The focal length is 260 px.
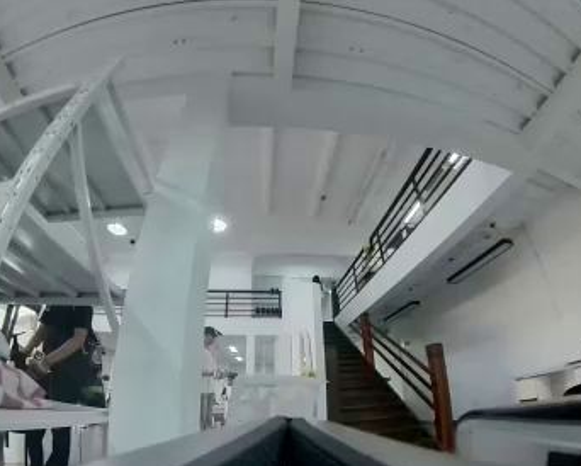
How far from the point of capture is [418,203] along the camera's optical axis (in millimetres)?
3535

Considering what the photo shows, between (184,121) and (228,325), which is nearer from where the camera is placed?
(184,121)

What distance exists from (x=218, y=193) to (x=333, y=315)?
537.5 centimetres

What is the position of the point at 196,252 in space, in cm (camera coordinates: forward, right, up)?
(81.6, -30.9, -5.7)

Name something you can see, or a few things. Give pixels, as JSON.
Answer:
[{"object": "rack", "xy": [4, 417]}]

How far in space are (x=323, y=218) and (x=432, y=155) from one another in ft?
11.601

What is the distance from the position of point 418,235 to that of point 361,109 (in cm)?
216.8

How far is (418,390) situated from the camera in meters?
2.841

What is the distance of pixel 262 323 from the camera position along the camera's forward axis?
5644 mm

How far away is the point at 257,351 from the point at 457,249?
443.4cm

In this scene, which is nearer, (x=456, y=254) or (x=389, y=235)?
(x=456, y=254)

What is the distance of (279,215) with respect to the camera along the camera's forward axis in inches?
257.80

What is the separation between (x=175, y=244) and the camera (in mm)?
809

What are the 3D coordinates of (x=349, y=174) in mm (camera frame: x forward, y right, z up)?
(5304, 1187, 1219)

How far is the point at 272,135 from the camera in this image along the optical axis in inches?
179.54

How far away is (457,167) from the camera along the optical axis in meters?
2.755

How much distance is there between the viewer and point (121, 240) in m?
4.673

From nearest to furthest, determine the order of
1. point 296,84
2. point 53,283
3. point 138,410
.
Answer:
point 138,410 < point 53,283 < point 296,84
